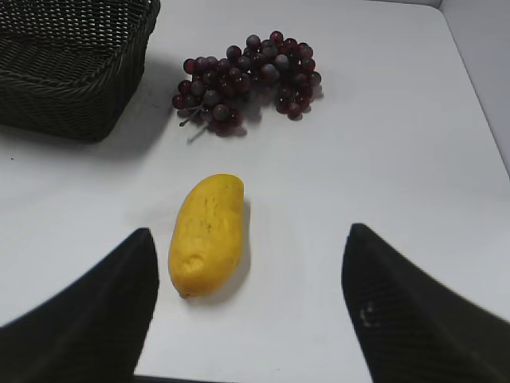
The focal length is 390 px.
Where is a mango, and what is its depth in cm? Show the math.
Location: (205, 233)
Edge pixels: (205, 296), (207, 177)
Size in pixels = √((207 - 205)² + (296 - 177)²) = 119 px
Actual size ≈ 10.8 cm
Distance = focal length · actual size / size in pixels = 390 · 10.8 / 119 = 35.4 cm
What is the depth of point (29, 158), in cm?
42.6
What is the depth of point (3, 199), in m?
0.393
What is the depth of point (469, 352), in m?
0.061
